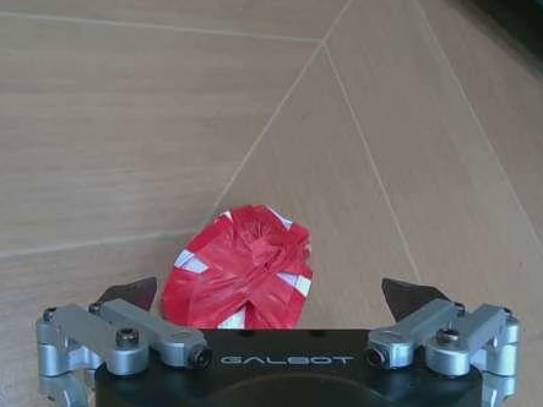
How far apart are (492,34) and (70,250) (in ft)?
1.585

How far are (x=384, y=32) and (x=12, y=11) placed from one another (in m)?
0.300

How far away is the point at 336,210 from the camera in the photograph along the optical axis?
31.8cm

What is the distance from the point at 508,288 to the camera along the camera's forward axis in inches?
14.34

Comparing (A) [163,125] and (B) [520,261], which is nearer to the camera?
(A) [163,125]

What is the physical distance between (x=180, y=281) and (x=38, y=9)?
7.32 inches

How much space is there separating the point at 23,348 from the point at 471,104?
403mm

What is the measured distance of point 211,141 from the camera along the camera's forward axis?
29.3 centimetres

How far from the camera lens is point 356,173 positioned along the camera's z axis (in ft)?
1.114

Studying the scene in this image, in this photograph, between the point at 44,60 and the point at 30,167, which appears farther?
the point at 44,60

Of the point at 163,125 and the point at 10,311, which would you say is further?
the point at 163,125

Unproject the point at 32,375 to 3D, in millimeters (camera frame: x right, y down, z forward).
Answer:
(-103, 74, 204)

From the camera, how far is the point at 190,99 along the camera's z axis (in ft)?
0.976

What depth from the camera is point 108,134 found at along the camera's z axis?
26.2 cm

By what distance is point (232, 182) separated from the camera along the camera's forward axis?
11.37 inches

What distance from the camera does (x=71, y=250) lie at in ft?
0.755

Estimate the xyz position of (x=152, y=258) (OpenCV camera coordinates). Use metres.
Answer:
(-0.062, 0.028, 0.248)

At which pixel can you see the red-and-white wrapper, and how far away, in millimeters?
(242, 270), 225 millimeters
